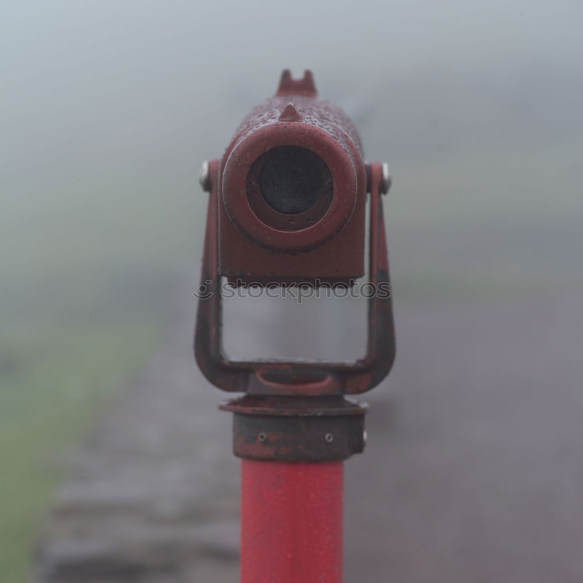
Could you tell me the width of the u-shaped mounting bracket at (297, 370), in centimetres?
22.8 centimetres wide.
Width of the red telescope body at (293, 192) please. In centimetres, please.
15.3 centimetres
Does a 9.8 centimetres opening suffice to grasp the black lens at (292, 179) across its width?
yep
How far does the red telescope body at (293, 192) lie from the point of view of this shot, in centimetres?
It's roughly 134.8 centimetres from the lens.
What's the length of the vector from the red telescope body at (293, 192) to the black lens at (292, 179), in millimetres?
Estimated: 13 millimetres.
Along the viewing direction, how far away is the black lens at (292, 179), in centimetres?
Roughly 134.6 centimetres from the viewpoint.
